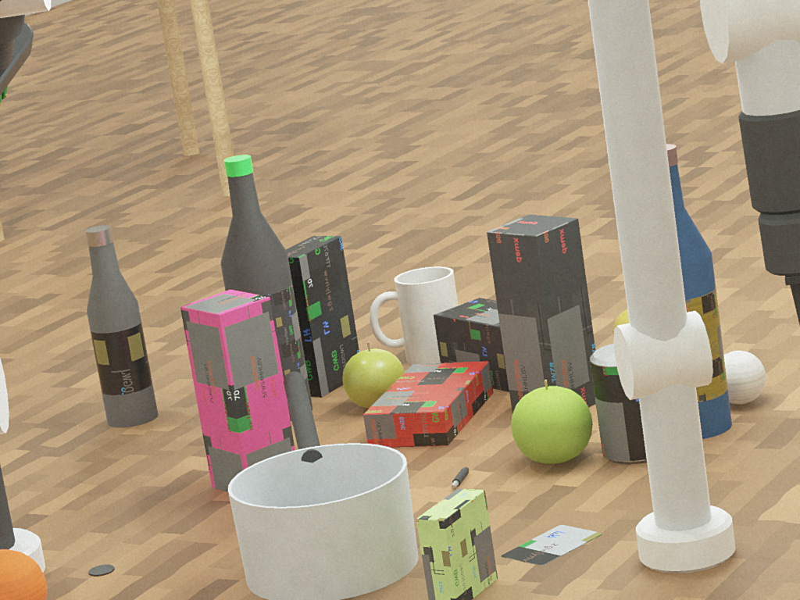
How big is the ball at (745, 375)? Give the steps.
Actual size: about 5.3 cm
Endpoints: (743, 351), (749, 402)
Size in pixels = sqrt((749 - 743)^2 + (402 - 351)^2) = 51 px
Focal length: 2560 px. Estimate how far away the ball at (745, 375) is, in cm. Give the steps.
Depth = focal length * actual size / size in pixels = 2560 * 5.3 / 51 = 266.0 cm
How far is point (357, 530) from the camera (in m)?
2.343
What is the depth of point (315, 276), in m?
2.947
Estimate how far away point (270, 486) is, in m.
2.478
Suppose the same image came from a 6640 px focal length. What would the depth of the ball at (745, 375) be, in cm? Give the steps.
Depth = focal length * actual size / size in pixels = 6640 * 5.3 / 51 = 690.0 cm
